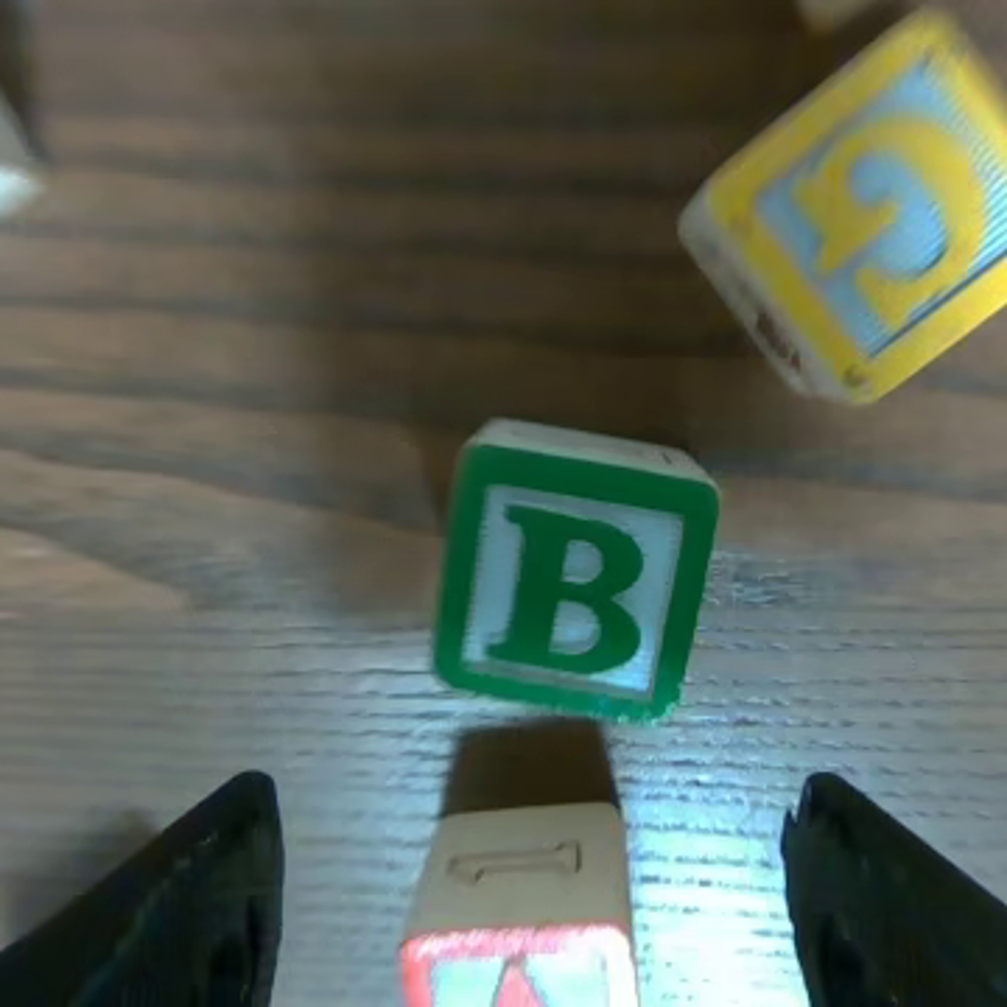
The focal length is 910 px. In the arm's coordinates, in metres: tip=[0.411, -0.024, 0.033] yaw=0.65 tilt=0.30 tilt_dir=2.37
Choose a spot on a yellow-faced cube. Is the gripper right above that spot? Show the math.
Yellow-faced cube: at (890, 213)
Spot straight below the gripper: (534, 677)
Gap right in the picture ≈ 0.039 m
Gap up in the picture ≈ 0.065 m
Picture right, in the arm's axes = (cos(yaw), sin(yaw)) = (cos(0.65), sin(0.65)) = (0.796, 0.605)
Picture up, in the arm's axes = (-sin(yaw), cos(yaw)) = (-0.605, 0.796)
Move = gap right * picture right + gap up * picture up = 0.039 * (0.796, 0.605) + 0.065 * (-0.605, 0.796) = (-0.008, 0.075) m
New position = tip + move = (0.411, -0.024) + (-0.008, 0.075) = (0.403, 0.051) m
Distance to move = sqrt((-0.008)^2 + 0.075^2) = 0.075 m
Lined up (within 0.02 m)? 0.075 >= 0.02, so no
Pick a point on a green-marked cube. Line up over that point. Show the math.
Green-marked cube: at (586, 513)
Spot straight below the gripper: (534, 677)
Gap right in the picture ≈ 0.006 m
Gap up in the picture ≈ 0.032 m
Picture right, in the arm's axes = (cos(yaw), sin(yaw)) = (cos(0.65), sin(0.65)) = (0.796, 0.605)
Picture up, in the arm's axes = (-sin(yaw), cos(yaw)) = (-0.605, 0.796)
Move = gap right * picture right + gap up * picture up = 0.006 * (0.796, 0.605) + 0.032 * (-0.605, 0.796) = (-0.015, 0.029) m
New position = tip + move = (0.411, -0.024) + (-0.015, 0.029) = (0.396, 0.005) m
Distance to move = sqrt((-0.015)^2 + 0.029^2) = 0.033 m
Lined up already (within 0.02 m)? 0.033 >= 0.02, so no
